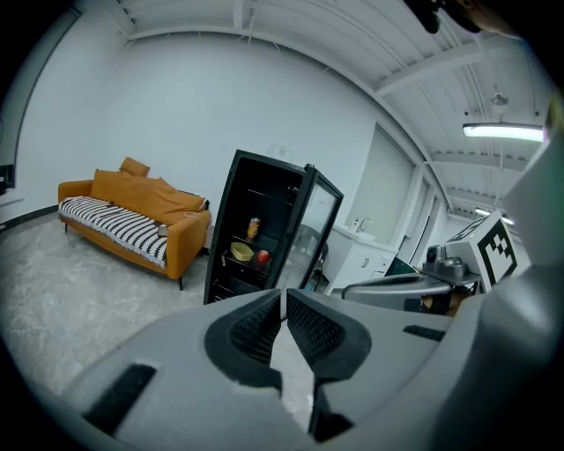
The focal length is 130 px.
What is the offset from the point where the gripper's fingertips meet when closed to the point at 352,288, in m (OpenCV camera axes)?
(0.067, 0.014, 0.015)

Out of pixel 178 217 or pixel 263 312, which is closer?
pixel 263 312

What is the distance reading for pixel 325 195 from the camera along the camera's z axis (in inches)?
26.75

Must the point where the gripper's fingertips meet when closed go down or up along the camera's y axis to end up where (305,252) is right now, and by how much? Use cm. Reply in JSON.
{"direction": "down", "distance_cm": 10.7}

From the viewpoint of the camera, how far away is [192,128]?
0.981 m

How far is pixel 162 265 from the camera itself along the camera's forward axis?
0.661m

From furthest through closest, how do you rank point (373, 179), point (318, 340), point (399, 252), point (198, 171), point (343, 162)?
point (399, 252), point (373, 179), point (343, 162), point (198, 171), point (318, 340)

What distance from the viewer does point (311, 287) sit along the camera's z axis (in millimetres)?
1370

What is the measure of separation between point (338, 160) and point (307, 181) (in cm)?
119.7

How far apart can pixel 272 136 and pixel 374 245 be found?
1.551m

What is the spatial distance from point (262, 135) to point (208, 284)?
4.310 ft

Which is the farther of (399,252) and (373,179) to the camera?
(399,252)

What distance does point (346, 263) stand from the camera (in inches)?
50.37

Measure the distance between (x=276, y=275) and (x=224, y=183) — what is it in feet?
3.406

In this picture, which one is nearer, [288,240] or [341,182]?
[288,240]

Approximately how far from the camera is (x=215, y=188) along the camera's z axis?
1.204 meters

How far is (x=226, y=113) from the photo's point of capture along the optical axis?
100.5cm

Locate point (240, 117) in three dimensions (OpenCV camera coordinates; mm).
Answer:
(-404, -1031, 1040)

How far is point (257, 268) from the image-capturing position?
0.770m

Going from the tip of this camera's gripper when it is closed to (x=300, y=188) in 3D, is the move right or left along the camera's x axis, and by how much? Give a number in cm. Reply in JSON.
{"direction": "right", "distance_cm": 6.9}

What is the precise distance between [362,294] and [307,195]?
44.7 cm

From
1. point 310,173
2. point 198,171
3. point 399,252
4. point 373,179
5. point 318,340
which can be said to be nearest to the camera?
point 318,340

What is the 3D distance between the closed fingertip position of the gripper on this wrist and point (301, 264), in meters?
0.730

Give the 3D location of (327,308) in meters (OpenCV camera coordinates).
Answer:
(0.027, 0.051, 0.071)

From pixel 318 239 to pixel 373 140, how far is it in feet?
6.377

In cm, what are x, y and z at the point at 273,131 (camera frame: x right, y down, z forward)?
(-8.5, -90.8, 113.7)

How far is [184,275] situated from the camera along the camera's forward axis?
0.985m
